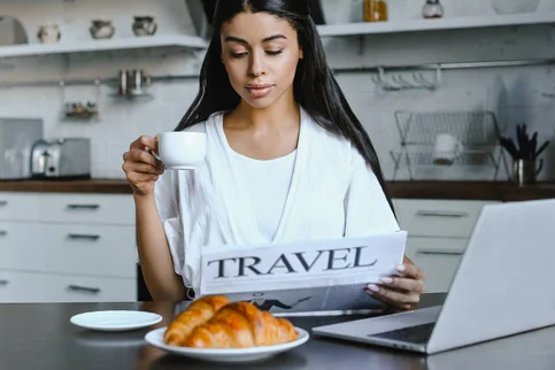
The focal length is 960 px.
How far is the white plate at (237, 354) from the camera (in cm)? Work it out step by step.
Edges: (144, 340), (307, 340)
Actual size ≈ 20.6 cm
Apparent size = 307 − 144 = 163 px
Depth = focal length × actual size ÷ apparent size = 960 × 20.6 ÷ 163 = 121.3 cm
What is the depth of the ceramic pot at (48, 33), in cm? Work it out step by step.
Edges: (36, 34), (60, 34)
Actual size ≈ 12.0 cm
Apparent size = 60 − 36 = 24 px
Depth = focal length × actual size ÷ apparent size = 960 × 12.0 ÷ 24 = 480.0 cm
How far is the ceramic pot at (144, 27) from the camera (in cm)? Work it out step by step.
Edges: (131, 26), (157, 26)
Actual size ≈ 12.2 cm
Apparent size = 157 − 131 = 26 px
Depth = focal length × actual size ÷ apparent size = 960 × 12.2 ÷ 26 = 450.5 cm
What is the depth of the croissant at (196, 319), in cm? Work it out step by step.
Edges: (165, 343), (219, 295)
Actual size ≈ 9.5 cm
Apparent size = √((219 − 165)² + (343 − 295)²) = 72 px
Depth = focal length × actual size ÷ apparent size = 960 × 9.5 ÷ 72 = 126.7 cm
